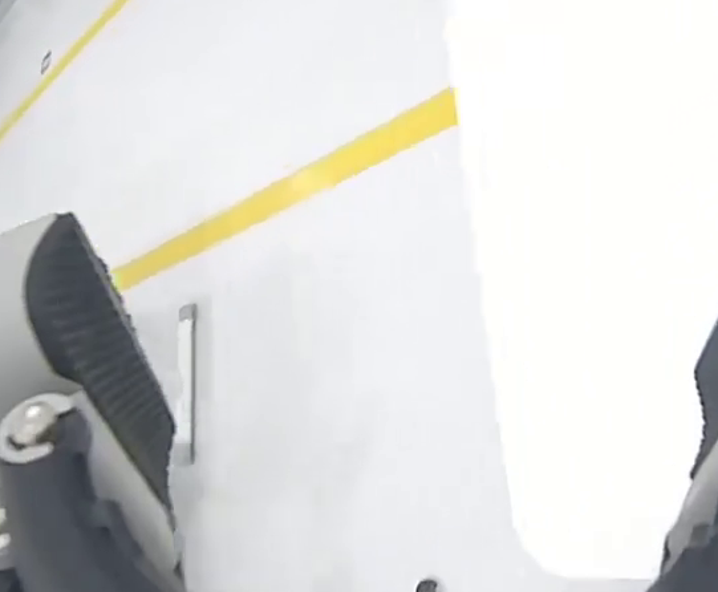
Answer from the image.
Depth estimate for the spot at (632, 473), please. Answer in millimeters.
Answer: 465 millimeters, roughly.
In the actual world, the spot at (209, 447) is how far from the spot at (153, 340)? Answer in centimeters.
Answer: About 51.5 centimeters apart.
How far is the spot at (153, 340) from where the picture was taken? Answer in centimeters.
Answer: Somewhere near 223.2 centimeters.
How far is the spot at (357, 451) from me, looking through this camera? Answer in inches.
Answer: Its depth is about 58.4 inches.
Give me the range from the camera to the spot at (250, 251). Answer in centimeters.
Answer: Its depth is about 189.9 centimeters.
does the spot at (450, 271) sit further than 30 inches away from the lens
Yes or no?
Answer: yes
